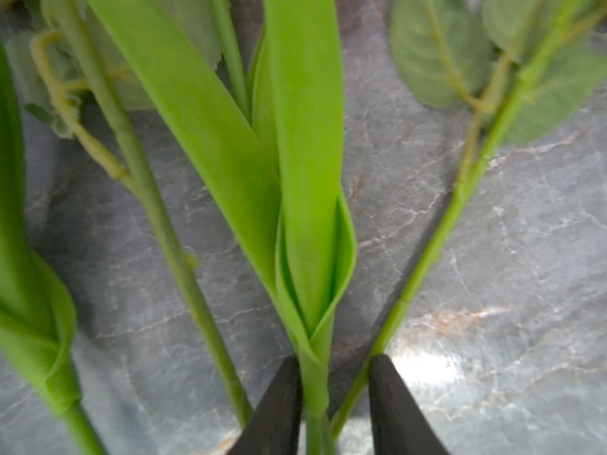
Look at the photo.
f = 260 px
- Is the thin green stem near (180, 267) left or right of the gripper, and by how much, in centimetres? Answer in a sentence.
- The lateral move that lines the hand up with the thin green stem near (180, 267) is 5.5cm left.
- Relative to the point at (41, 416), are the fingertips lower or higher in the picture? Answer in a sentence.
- The fingertips are higher in the picture.
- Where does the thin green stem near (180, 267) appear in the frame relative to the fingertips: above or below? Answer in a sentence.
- In the frame, the thin green stem near (180, 267) is above the fingertips.
